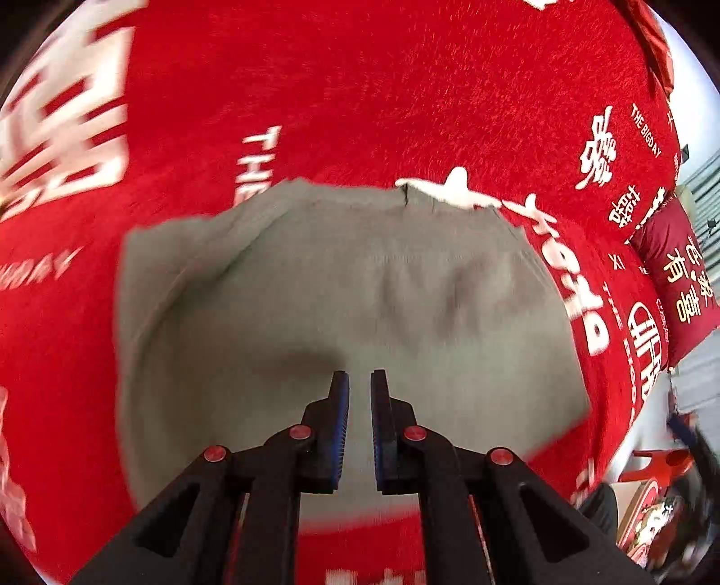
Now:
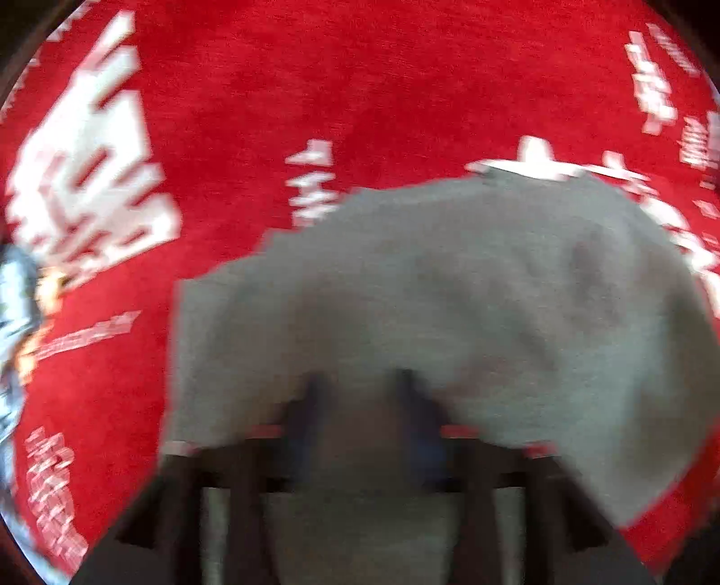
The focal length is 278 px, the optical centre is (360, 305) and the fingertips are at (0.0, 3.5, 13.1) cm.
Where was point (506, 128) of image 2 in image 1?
[441, 155]
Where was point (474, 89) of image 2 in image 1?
[426, 117]
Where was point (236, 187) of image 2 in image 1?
[192, 150]
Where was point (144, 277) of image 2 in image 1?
[84, 218]
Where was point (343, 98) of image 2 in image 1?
[310, 96]
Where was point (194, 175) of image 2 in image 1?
[157, 128]
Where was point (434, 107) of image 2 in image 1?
[385, 123]
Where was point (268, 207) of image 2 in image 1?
[214, 175]
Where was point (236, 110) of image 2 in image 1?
[213, 79]
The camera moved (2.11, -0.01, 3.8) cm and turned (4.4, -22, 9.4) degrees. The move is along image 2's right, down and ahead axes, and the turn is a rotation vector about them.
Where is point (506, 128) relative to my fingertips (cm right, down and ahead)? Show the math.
Same point in image 1: (441, 155)
Lens distortion: too large to triangulate
Depth ≈ 20.7 cm
Right of the camera ≈ 14.6 cm
Down from the camera ≈ -17.7 cm
From the fingertips = (right, down, depth) - fingertips = (14.6, -17.7, 20.7) - (0.0, 3.5, 13.1) = (14.6, -21.2, 7.6) cm
Between the fingers? no
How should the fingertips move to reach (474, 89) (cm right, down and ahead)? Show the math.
Same point in image 1: (426, 117)
Lens distortion: too large to triangulate
Depth ≈ 18.2 cm
Right of the camera ≈ 10.5 cm
Down from the camera ≈ -20.0 cm
From the fingertips = (right, down, depth) - fingertips = (10.5, -20.0, 18.2) - (0.0, 3.5, 13.1) = (10.5, -23.5, 5.1) cm
Between the fingers? no
